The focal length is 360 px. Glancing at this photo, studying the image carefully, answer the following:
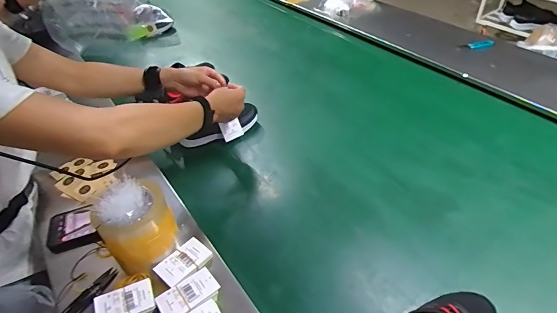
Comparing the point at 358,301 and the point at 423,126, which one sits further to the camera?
the point at 423,126

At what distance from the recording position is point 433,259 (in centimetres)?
58.5

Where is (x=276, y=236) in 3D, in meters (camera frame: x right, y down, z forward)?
(-0.003, 0.143, 0.636)

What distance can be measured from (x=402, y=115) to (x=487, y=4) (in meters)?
1.99

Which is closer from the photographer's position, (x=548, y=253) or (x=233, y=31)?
(x=548, y=253)

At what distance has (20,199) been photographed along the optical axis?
2.163 feet

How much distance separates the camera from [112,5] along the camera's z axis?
107.1cm

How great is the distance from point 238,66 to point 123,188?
2.256 feet

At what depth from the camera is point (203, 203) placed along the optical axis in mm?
741

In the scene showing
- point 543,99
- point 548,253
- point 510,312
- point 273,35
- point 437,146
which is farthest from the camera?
point 273,35

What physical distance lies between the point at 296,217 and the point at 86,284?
36.1 cm

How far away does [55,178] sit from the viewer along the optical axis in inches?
28.93

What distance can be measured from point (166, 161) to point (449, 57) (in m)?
0.83

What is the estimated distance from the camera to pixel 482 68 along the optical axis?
955mm

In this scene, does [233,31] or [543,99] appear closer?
[543,99]

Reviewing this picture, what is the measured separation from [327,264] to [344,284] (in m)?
0.04

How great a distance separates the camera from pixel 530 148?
28.19 inches

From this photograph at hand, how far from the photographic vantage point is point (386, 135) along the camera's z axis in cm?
79.5

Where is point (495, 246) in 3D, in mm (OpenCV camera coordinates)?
(359, 149, 588)

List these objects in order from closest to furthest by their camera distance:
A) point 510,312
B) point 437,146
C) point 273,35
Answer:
point 510,312 < point 437,146 < point 273,35

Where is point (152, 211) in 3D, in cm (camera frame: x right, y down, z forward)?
(-18.8, 8.2, 53.2)

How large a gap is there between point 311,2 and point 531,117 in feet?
3.25

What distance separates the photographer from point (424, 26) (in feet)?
3.62
